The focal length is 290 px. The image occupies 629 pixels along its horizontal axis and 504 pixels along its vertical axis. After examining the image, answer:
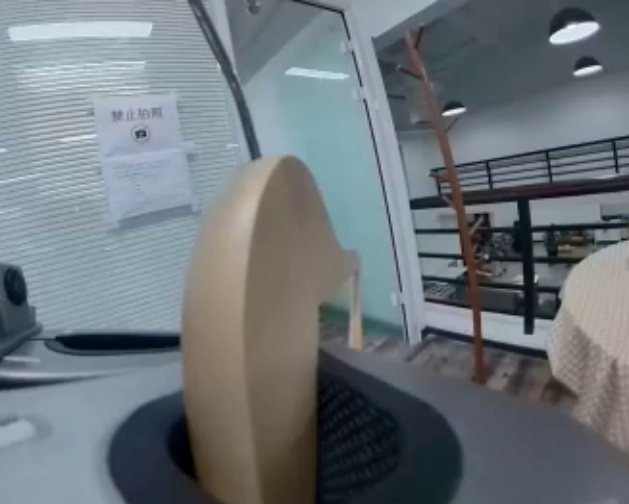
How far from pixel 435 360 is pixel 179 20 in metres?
2.43

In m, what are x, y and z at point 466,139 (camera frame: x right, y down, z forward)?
(4.285, -2.978, 7.154)

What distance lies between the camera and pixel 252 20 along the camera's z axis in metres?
1.26

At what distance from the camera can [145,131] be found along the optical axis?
950 mm

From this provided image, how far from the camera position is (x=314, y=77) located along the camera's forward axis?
1.58 metres

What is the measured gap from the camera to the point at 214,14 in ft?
3.38

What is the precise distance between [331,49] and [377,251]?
145.0cm

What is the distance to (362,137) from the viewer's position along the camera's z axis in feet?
6.04

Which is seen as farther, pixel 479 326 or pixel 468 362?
pixel 468 362

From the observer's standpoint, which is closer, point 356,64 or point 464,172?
point 356,64

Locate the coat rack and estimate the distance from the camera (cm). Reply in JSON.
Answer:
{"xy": [456, 202], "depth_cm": 100.1}

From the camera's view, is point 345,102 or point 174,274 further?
point 345,102

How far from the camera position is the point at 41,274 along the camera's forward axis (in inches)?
31.40

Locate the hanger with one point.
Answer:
(252, 343)

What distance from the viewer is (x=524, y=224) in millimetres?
1492

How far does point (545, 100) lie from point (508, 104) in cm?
91.8

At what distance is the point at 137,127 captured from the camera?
3.050ft

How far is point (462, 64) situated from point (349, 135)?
648.5 centimetres

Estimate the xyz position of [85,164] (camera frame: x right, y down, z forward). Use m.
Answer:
(-0.833, -0.287, 0.840)
